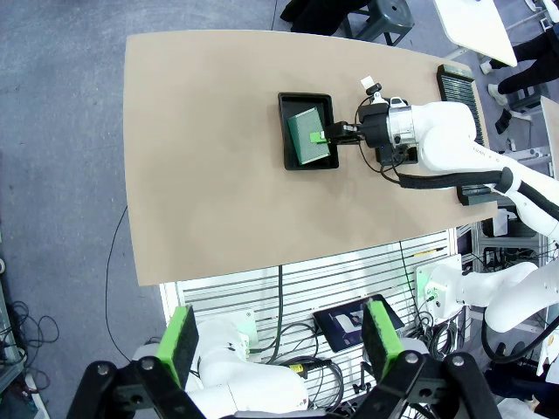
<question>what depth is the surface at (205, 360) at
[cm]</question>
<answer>61 centimeters</answer>
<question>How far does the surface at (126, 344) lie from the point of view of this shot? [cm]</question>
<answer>139 centimeters</answer>
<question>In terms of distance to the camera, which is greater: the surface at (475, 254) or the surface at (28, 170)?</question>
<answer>the surface at (475, 254)</answer>
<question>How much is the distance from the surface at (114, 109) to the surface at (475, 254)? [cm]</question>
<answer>260 centimeters</answer>
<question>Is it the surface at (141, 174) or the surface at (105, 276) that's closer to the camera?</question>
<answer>the surface at (141, 174)</answer>
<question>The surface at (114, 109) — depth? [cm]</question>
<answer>139 centimeters</answer>
